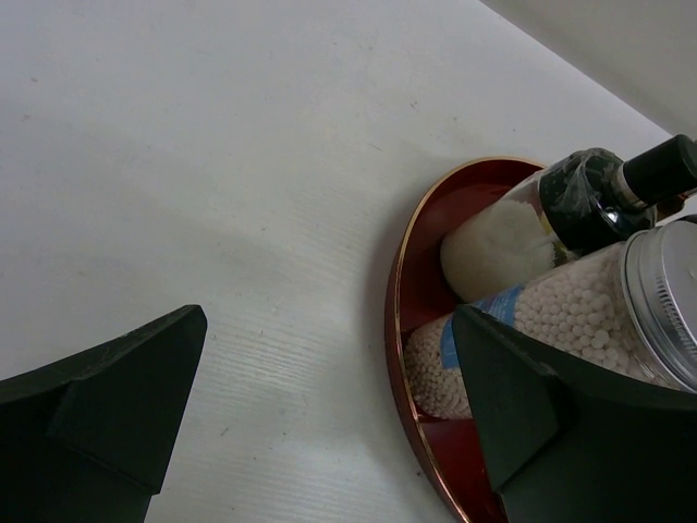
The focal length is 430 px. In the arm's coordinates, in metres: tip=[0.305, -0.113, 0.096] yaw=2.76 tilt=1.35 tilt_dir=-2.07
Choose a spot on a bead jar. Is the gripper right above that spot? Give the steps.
Bead jar: at (618, 307)
Where the gripper would land: (256, 363)
Error right in the picture: about 0.080 m
Error up in the picture: about -0.001 m
Picture right, in the arm's axes = (cos(yaw), sin(yaw)) = (cos(2.76), sin(2.76)) = (-0.928, 0.372)
Picture up, in the arm's axes = (-sin(yaw), cos(yaw)) = (-0.372, -0.928)
Move = error right * picture right + error up * picture up = 0.080 * (-0.928, 0.372) + (-0.001) * (-0.372, -0.928) = (-0.074, 0.031) m
Target = tip + move = (0.305, -0.113) + (-0.074, 0.031) = (0.231, -0.082) m
Length of the move = sqrt((-0.074)^2 + 0.031^2) = 0.080 m
Lined up (within 0.02 m)? 0.080 >= 0.02, so no
